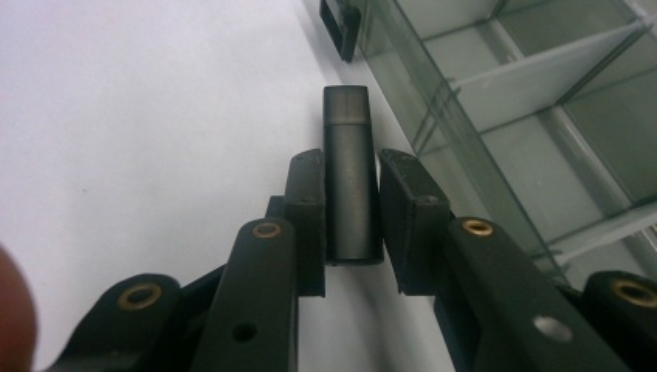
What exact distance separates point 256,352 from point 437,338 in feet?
0.253

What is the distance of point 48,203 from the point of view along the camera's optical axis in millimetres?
119

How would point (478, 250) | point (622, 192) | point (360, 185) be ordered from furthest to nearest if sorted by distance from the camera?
point (622, 192), point (360, 185), point (478, 250)

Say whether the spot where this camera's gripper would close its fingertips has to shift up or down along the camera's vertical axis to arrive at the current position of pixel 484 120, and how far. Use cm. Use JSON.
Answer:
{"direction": "up", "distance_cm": 3.0}

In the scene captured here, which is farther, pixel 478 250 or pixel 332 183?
pixel 332 183

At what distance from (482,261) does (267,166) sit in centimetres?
8.4

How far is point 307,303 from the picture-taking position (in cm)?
10.8

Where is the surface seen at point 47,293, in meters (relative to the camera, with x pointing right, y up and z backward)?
(-0.091, -0.035, -0.109)

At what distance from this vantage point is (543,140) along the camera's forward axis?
0.128 m

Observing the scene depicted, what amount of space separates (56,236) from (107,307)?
0.083 meters

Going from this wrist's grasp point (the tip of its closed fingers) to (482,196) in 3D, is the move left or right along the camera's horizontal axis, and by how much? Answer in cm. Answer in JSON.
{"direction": "right", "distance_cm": 3.0}

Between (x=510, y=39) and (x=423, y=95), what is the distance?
0.077m

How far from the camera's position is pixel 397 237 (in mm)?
83

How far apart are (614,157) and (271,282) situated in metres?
0.130

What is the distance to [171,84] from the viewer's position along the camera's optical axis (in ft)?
0.451

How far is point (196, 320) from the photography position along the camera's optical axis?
6.5cm

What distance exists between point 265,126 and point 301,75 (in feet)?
0.091

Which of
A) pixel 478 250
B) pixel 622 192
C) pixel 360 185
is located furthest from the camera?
pixel 622 192

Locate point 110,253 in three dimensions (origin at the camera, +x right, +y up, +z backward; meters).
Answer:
(-0.074, -0.023, -0.113)

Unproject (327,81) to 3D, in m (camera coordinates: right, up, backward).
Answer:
(0.000, 0.043, -0.139)

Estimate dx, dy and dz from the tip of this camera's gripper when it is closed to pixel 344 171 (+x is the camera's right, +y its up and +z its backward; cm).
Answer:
(-0.4, 1.1, 1.2)

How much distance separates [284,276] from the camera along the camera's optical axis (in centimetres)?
6.0

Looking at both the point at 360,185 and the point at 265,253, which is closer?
the point at 265,253

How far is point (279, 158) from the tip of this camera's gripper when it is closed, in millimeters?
34

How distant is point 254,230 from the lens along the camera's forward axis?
0.073 meters

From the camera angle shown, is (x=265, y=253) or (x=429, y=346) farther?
(x=429, y=346)

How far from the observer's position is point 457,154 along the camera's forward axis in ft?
0.293
